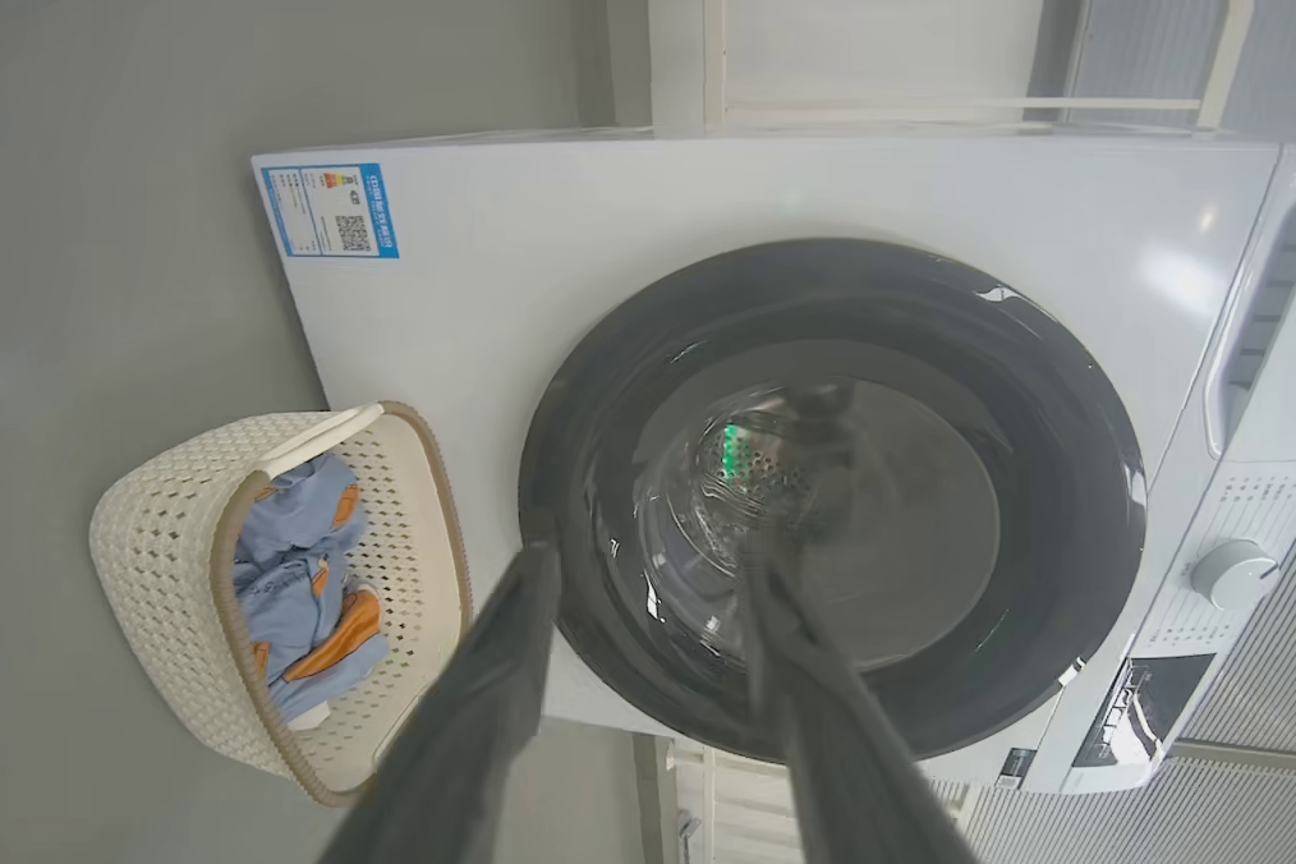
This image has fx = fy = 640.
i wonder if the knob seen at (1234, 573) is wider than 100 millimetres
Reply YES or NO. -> NO
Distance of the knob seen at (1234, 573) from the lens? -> About 17.4 inches
